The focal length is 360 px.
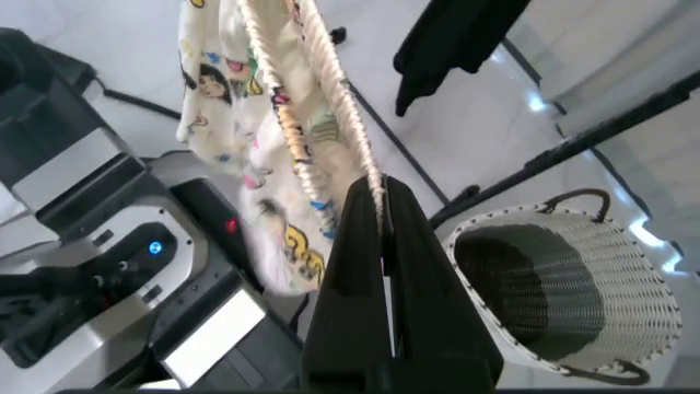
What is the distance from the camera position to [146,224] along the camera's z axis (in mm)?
504

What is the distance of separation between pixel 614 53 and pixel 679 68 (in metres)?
0.200

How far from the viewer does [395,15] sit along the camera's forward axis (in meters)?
1.371

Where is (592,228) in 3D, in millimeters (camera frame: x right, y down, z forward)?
(538, 68, 776)

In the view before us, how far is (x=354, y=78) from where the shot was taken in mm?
1251

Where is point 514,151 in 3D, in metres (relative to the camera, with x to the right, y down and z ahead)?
(0.617, -0.169, 1.312)

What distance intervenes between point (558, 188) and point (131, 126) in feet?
4.736

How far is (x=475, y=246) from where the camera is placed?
104.9 cm

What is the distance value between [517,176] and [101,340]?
776 millimetres

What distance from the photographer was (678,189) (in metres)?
1.233

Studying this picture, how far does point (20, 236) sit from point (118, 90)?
0.466 meters

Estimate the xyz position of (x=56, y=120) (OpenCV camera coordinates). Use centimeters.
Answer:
(-41.6, -10.9, 50.0)

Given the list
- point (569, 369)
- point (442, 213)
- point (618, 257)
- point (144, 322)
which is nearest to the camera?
point (144, 322)

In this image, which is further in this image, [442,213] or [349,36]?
[349,36]

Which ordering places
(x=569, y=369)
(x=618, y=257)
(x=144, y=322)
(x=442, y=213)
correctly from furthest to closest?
(x=442, y=213)
(x=618, y=257)
(x=569, y=369)
(x=144, y=322)

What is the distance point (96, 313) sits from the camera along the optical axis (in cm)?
44.0

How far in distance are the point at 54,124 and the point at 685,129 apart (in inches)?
64.01

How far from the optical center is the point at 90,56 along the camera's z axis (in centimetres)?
103.4

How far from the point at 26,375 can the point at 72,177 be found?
24.8 centimetres

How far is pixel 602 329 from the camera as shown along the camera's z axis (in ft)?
2.736

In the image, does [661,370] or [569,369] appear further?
[661,370]

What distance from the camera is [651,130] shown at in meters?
1.199

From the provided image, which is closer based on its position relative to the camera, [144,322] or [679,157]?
[144,322]
